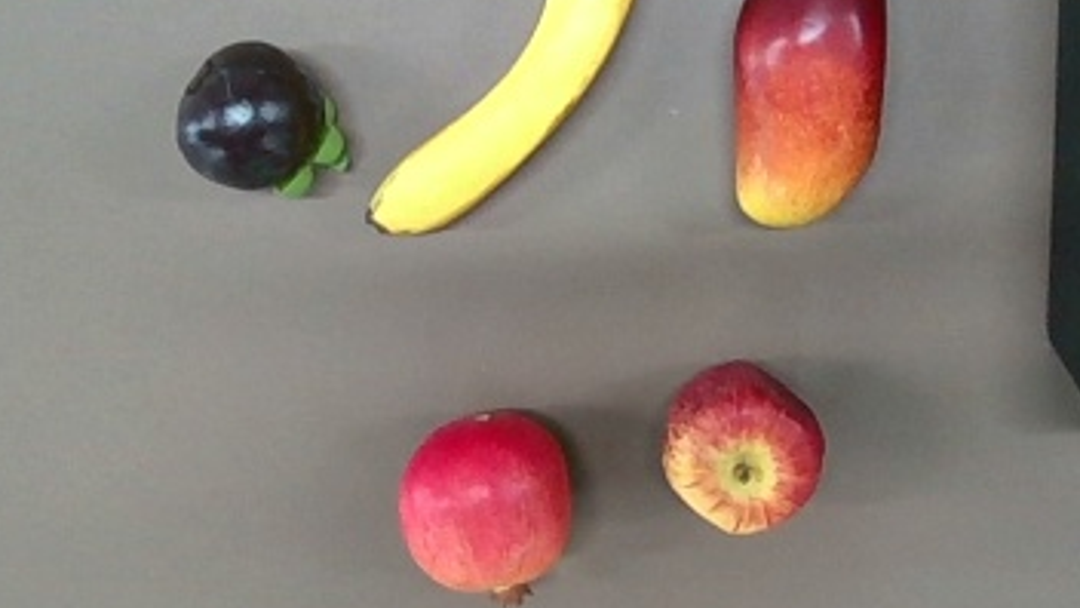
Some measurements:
Given that the apple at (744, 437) won't move, must the banana go left or right to reach it? Answer: right
In the image, to move the banana to the apple, is the direction down or up? Answer: down
